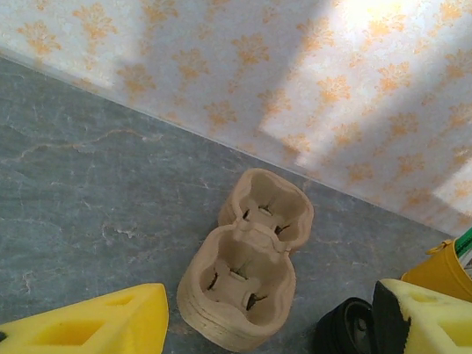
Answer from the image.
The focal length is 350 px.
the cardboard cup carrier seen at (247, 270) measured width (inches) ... 4.2
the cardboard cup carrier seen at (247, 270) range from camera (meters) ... 0.387
